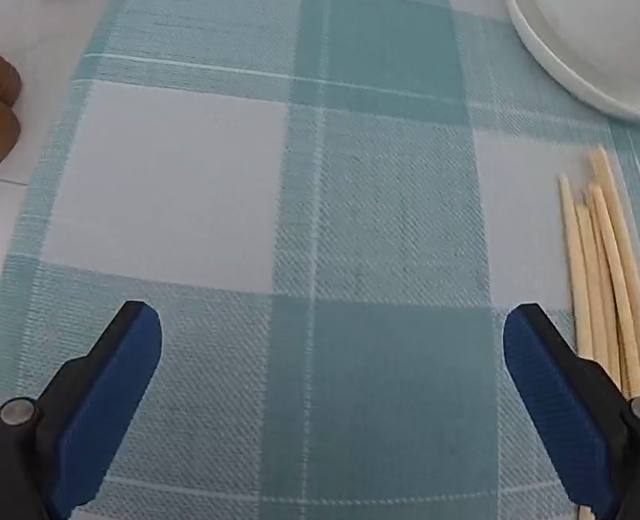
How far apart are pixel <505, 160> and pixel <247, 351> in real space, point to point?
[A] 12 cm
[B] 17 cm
[A]

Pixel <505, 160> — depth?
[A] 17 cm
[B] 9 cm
[A]

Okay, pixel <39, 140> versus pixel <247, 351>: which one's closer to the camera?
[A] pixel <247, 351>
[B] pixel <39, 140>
[A]

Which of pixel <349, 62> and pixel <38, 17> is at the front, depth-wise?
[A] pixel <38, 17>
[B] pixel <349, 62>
[B]

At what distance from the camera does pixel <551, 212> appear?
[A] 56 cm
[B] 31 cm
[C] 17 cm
[C]

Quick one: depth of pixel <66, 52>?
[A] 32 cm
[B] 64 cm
[B]

